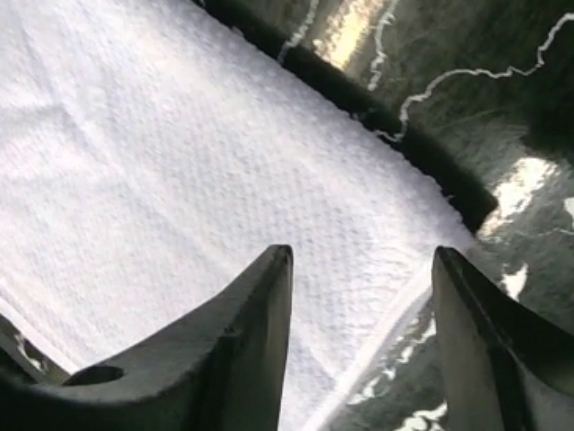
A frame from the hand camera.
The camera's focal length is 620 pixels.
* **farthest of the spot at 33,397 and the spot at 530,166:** the spot at 530,166
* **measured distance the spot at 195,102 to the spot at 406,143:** 8.1 cm
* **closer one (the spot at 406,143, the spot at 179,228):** the spot at 406,143
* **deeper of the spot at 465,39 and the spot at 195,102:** the spot at 195,102
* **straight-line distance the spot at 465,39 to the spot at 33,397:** 15.2 cm
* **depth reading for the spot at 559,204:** 17.0 cm
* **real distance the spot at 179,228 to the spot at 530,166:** 15.2 cm
